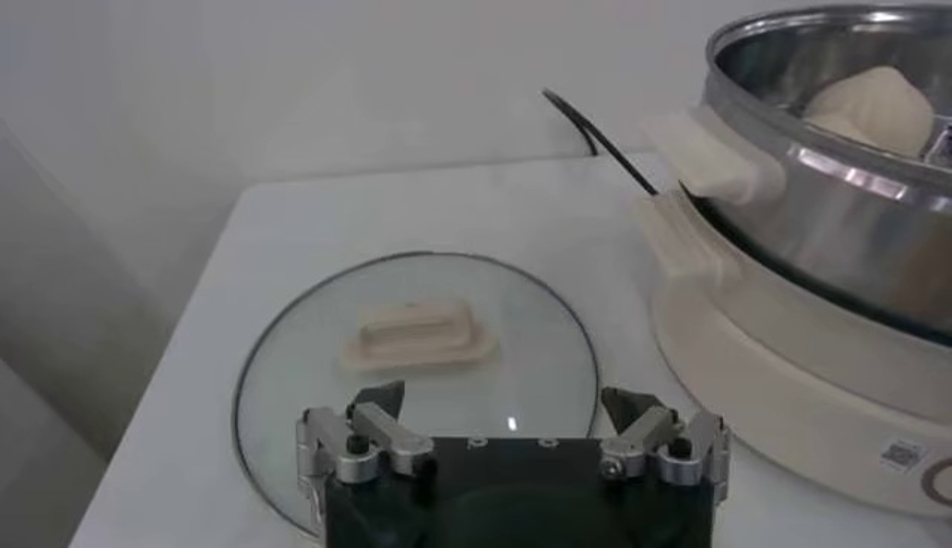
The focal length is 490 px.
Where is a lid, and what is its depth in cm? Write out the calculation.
Position in the image: (521, 390)
Endpoints: (234, 432), (575, 315)
Size in the image = √((575 - 234)² + (432 - 315)²) = 361 px
Real size ≈ 27.9 cm
Depth = focal length · real size / size in the image = 490 · 27.9 / 361 = 37.9 cm
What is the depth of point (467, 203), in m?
0.556
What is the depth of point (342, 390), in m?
0.367
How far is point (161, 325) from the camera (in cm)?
70.9
